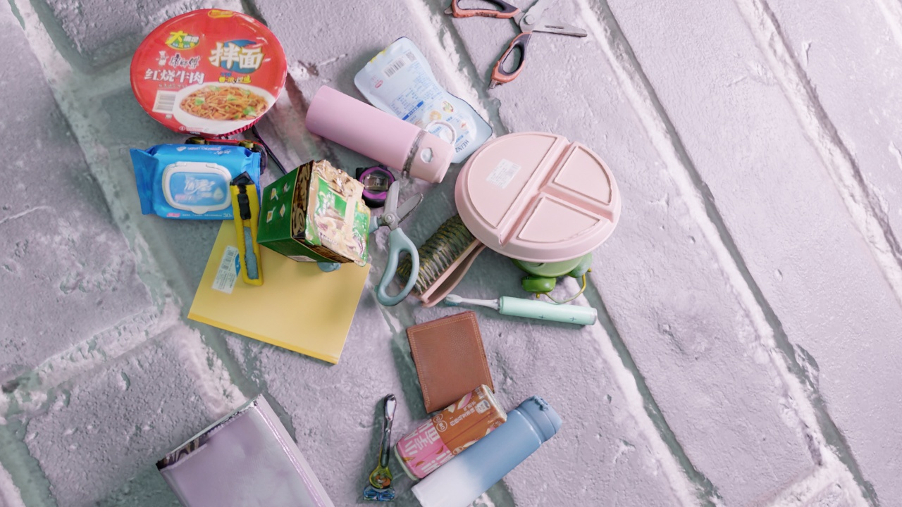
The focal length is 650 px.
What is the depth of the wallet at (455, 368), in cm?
89.1
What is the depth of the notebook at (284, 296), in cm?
86.9
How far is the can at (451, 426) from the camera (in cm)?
85.0
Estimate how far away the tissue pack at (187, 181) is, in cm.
82.9
